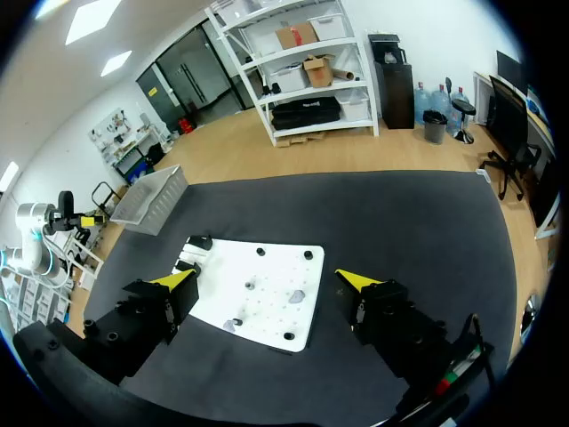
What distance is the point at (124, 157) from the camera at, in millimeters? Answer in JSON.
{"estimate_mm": 2854}

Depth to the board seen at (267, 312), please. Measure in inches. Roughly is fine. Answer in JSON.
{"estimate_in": 9}

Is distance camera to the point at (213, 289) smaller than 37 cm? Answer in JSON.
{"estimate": true}

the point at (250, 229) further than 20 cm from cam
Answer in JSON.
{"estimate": true}

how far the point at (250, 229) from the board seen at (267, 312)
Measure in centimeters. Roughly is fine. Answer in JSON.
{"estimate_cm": 17}

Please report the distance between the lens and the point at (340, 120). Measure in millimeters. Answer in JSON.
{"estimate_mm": 1659}

